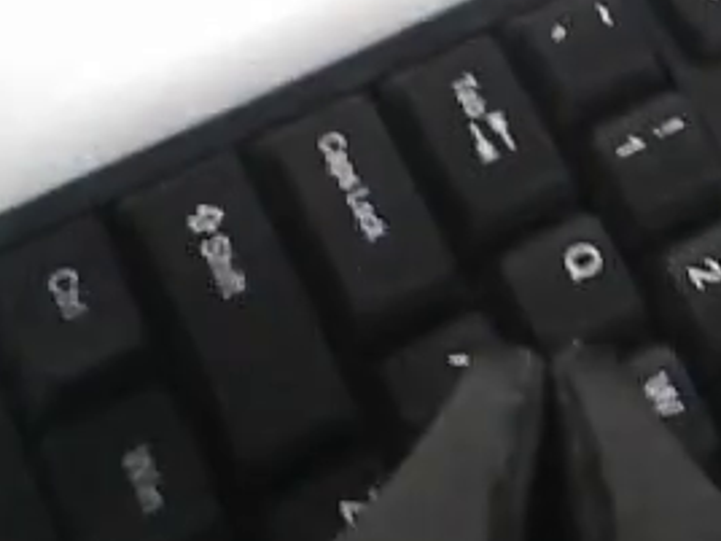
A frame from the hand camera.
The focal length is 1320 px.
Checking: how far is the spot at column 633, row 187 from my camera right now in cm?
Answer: About 16.8 cm
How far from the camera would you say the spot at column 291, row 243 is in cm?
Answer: About 17.1 cm
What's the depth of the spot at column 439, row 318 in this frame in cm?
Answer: About 16.5 cm
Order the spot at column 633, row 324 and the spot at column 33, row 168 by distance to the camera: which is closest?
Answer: The spot at column 633, row 324
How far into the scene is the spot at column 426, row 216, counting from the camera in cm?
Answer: About 16.9 cm
